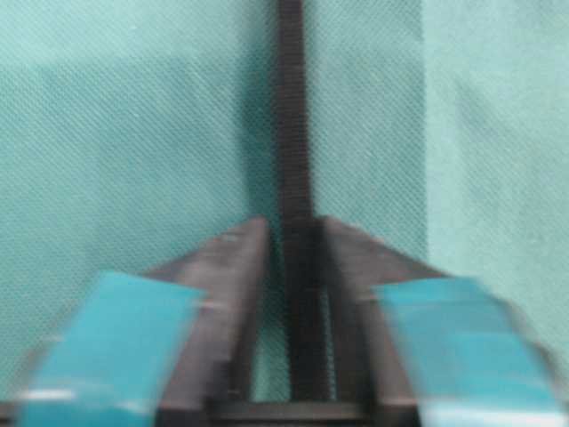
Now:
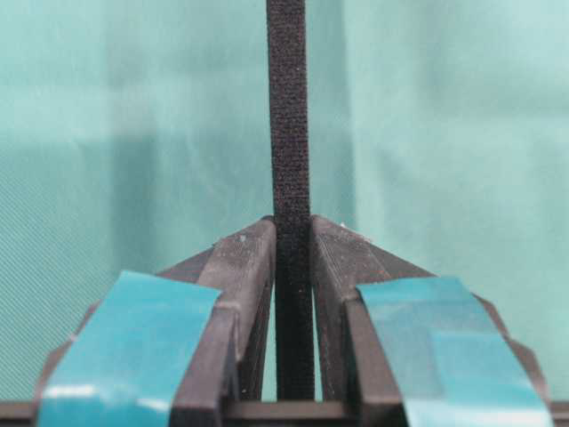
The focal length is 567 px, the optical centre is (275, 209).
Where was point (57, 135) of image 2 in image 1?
[9, 55]
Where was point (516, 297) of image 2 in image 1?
out of view
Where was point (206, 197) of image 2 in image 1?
[217, 144]
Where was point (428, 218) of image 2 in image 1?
[526, 179]
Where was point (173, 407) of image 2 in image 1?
on the gripper
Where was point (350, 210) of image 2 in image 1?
[418, 166]
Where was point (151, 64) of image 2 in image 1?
out of view
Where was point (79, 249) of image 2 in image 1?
[41, 214]
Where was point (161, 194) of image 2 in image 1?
[154, 139]
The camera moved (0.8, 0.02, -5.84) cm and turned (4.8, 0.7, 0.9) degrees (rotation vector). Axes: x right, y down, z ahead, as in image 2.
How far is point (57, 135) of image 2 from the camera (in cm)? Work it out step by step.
Match in image 1: (9, 55)
Lens distortion: small
Corrected for the turn = (9, 55) rotated by (-4.8, -0.7, -0.9) degrees = (4, 108)
Parallax in x = 4 - 57 = -53 px
Pixels from centre = 4 - 275 = -271 px
Depth = (focal length * move right - pixels from centre * move ahead) / parallax = (567 * 0.8 - (-271) * (-5.84)) / (-53) = (453.6 - 1582.64) / (-53) = -1129.04 / (-53) = 21.3 cm
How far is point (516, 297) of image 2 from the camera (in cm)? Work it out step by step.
Match in image 1: out of view, so can't triangulate
Depth ≈ 20.8 cm
